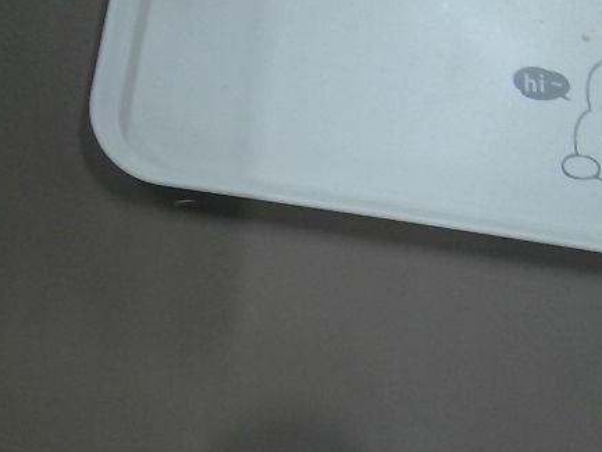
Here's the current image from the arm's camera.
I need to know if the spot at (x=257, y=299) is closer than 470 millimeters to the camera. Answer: Yes
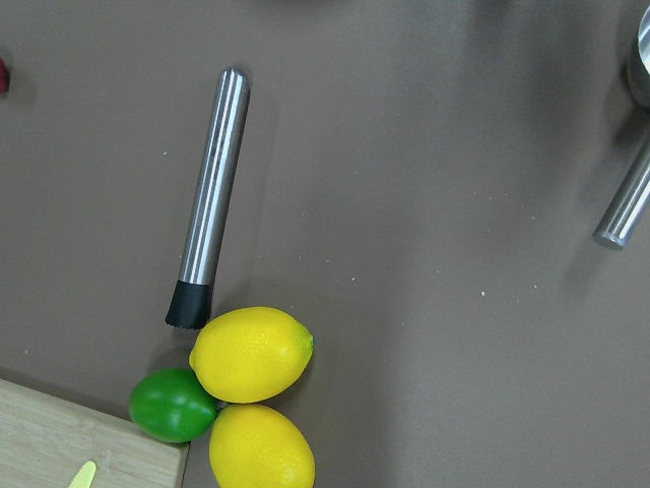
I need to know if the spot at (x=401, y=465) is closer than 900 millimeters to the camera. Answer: Yes
